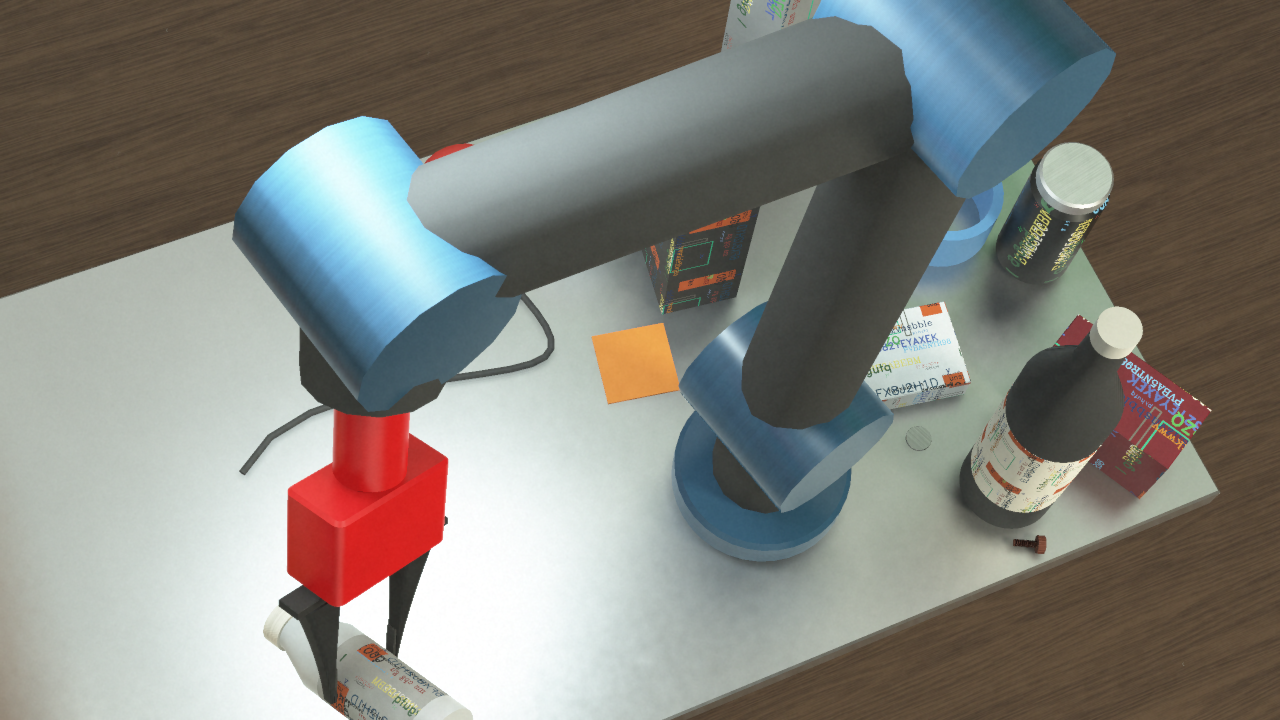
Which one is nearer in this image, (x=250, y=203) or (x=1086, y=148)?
(x=250, y=203)

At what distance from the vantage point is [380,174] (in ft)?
3.14

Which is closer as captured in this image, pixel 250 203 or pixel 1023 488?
pixel 250 203

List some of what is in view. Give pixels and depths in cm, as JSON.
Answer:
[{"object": "coin", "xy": [918, 438], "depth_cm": 150.9}, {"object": "box", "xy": [919, 359], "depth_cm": 150.8}]

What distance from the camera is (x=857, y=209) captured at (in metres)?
1.05

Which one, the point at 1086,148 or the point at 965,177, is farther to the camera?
the point at 1086,148

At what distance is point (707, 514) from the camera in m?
1.44

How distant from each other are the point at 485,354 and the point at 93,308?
0.31 meters

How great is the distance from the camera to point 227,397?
148.6cm

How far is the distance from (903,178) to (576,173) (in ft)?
0.60

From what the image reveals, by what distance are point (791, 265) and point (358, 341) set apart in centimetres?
32.4

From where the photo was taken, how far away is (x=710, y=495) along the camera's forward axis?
1.44m

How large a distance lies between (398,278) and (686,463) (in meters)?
0.56

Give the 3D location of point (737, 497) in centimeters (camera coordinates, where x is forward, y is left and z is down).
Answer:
(143.0, -7.4, 10.4)

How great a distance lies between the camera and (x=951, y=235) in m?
1.53

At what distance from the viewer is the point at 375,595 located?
56.33 inches

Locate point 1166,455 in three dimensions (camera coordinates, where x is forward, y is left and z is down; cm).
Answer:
(144.1, -40.1, 7.3)

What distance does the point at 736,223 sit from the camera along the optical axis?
1419 millimetres
